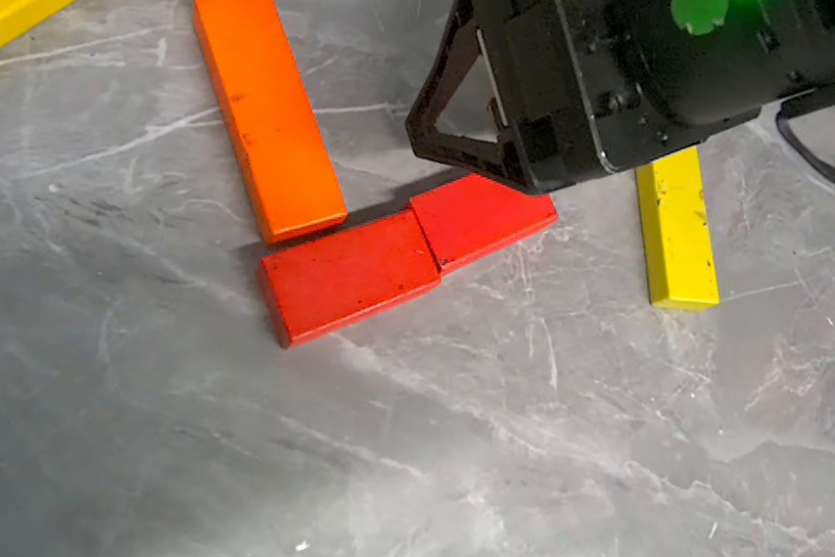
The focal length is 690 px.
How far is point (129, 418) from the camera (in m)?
0.213
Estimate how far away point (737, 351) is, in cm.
32.6
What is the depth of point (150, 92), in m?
0.248
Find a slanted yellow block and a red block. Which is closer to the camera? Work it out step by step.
Slanted yellow block: at (685, 203), depth ~ 32.1 cm
Red block: at (344, 276), depth ~ 24.1 cm
Depths: 24.1 < 32.1
Closer: red block
